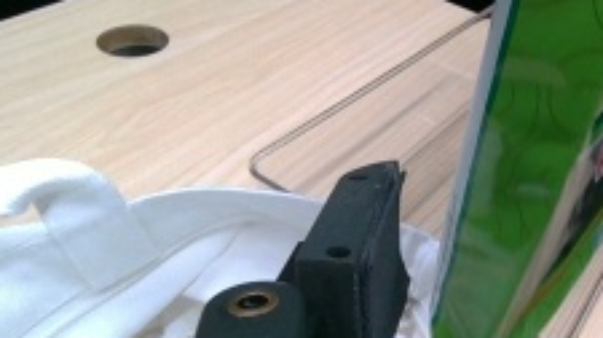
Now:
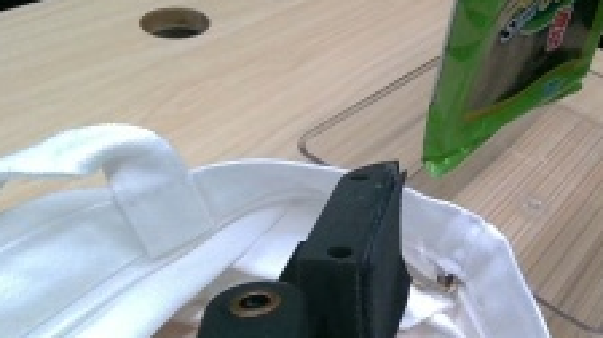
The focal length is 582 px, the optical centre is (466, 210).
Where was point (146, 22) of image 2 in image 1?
[102, 41]
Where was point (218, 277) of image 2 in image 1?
[168, 305]
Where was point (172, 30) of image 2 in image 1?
[131, 48]
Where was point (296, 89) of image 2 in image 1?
[258, 104]
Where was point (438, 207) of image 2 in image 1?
hidden
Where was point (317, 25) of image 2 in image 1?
[280, 37]
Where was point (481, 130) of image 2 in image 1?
moved
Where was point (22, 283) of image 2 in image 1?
out of view
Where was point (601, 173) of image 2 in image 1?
hidden
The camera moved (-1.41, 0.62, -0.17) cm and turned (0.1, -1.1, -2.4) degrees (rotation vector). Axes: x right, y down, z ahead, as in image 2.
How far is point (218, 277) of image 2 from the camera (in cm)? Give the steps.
Same point in image 1: (168, 305)
Lens distortion: small
With the camera's turn undone = (168, 305) rotated by (-0.1, 1.1, 2.4) degrees = (178, 293)
Parallax in x = 178 − 218 = -40 px
Pixels from centre = 178 − 466 = -288 px
Depth = (focal length × move right − pixels from centre × move ahead) ÷ parallax = (582 × (-1.41) − (-288) × (-0.17)) ÷ (-40) = (-820.62 − 48.96) ÷ (-40) = -869.58 ÷ (-40) = 21.7 cm
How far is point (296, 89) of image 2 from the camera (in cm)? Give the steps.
Same point in image 1: (258, 104)
Lens distortion: small
With the camera's turn undone = (258, 104) rotated by (-0.1, 1.1, 2.4) degrees = (275, 97)
Parallax in x = 275 − 296 = -21 px
Pixels from centre = 275 − 466 = -191 px
Depth = (focal length × move right − pixels from centre × move ahead) ÷ parallax = (582 × (-1.41) − (-191) × (-0.17)) ÷ (-21) = (-820.62 − 32.47) ÷ (-21) = -853.09 ÷ (-21) = 40.6 cm
